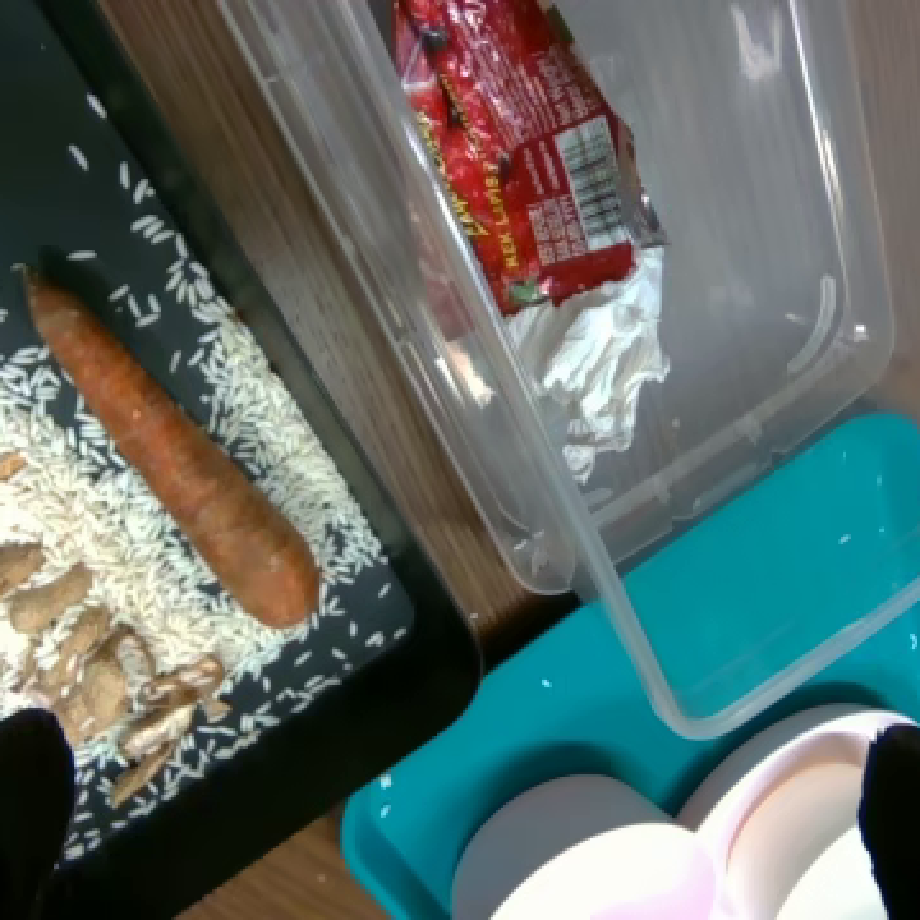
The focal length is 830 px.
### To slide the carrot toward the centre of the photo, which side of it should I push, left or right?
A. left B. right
A.

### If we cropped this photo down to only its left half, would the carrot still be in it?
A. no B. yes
B.

